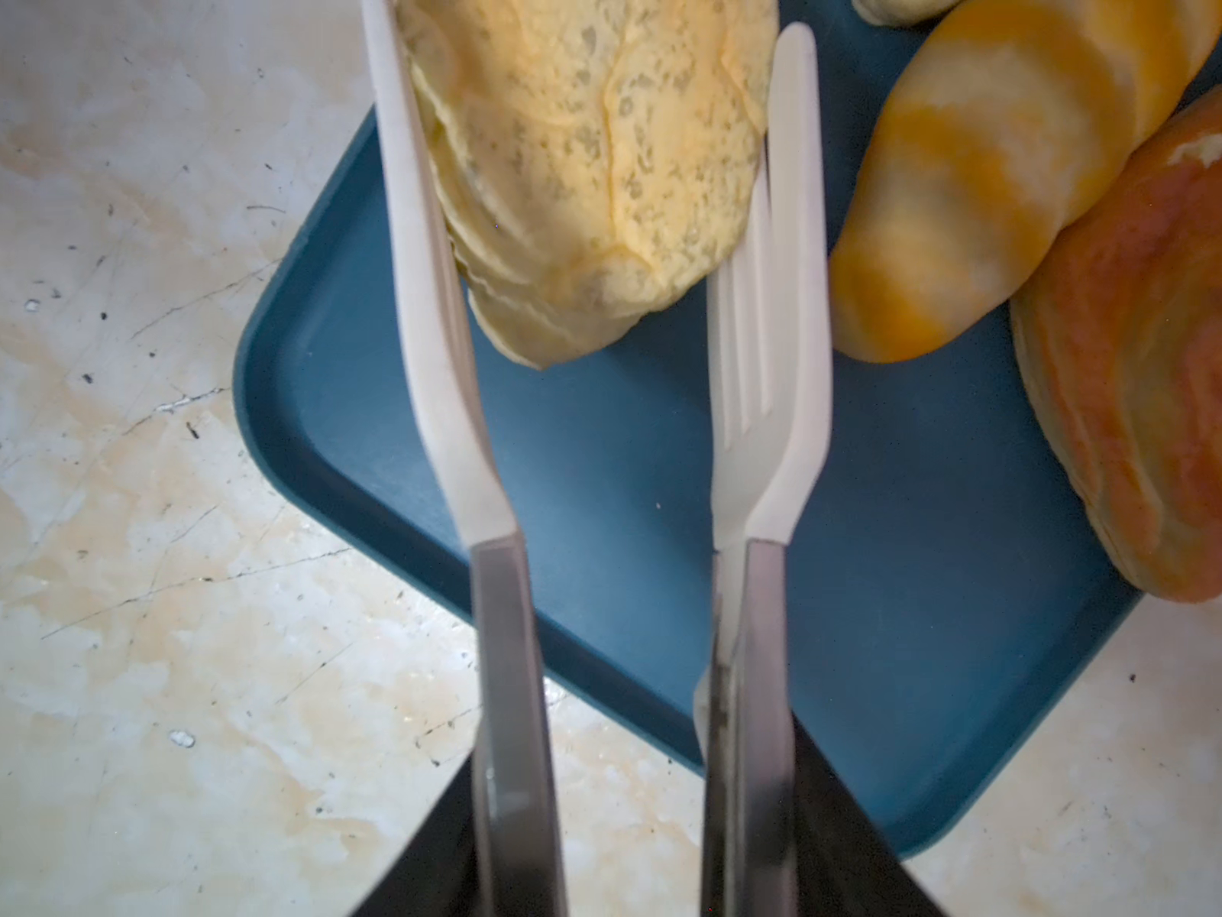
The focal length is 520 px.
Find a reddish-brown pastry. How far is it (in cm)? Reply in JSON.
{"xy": [1200, 319], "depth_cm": 12.7}
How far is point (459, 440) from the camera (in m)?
0.066
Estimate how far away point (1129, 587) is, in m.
0.174
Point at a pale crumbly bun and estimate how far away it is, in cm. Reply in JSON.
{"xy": [589, 158], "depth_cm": 9.3}
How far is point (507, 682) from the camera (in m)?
0.067
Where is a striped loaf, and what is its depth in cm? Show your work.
Location: (987, 173)
Endpoints: (906, 68), (1081, 214)
Span in pixels = √((1081 - 906)² + (214 - 68)²) = 228 px
Physical span ≈ 5.6 cm
Distance from the camera = focal length × physical span / span in pixels = 520 × 5.6 / 228 = 12.8 cm
